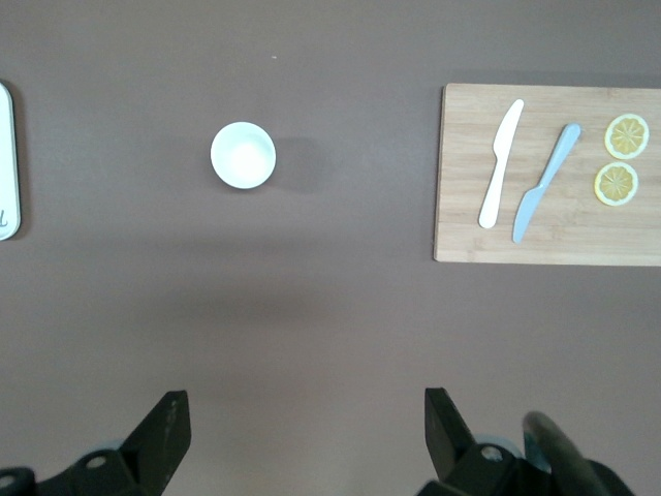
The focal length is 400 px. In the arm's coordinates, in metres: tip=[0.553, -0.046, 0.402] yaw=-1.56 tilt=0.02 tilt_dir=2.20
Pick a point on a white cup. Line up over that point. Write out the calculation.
White cup: pixel (242, 147)
Spot straight below the gripper: (327, 254)
Gap right in the picture ≈ -0.110 m
Gap up in the picture ≈ 0.148 m
Picture right, in the arm's axes = (cos(yaw), sin(yaw)) = (cos(-1.56), sin(-1.56)) = (0.011, -1.000)
Picture up, in the arm's axes = (-sin(yaw), cos(yaw)) = (1.000, 0.011)
Move = gap right * picture right + gap up * picture up = -0.110 * (0.011, -1.000) + 0.148 * (1.000, 0.011) = (0.147, 0.112) m
Target = tip + move = (0.553, -0.046) + (0.147, 0.112) = (0.700, 0.066) m
Length of the move = sqrt(0.147^2 + 0.112^2) = 0.185 m
Lined up before moving (within 0.02 m)? 0.185 >= 0.02, so no
